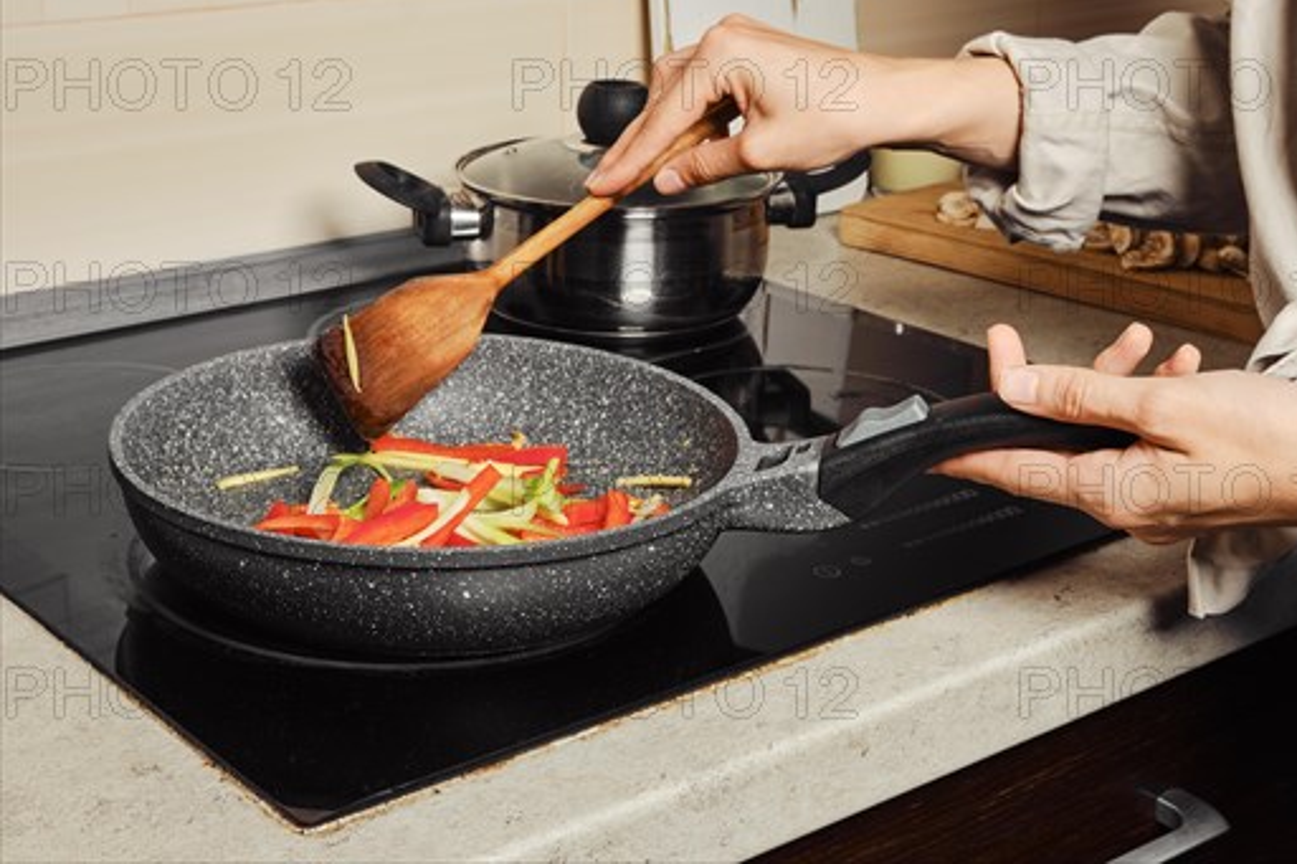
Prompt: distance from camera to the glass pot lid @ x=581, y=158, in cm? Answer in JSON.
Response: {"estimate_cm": 170.9}

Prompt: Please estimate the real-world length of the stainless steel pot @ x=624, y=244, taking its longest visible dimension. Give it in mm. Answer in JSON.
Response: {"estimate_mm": 255}

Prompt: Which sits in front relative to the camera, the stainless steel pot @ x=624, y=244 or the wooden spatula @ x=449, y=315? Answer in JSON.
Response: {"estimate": "wooden spatula"}

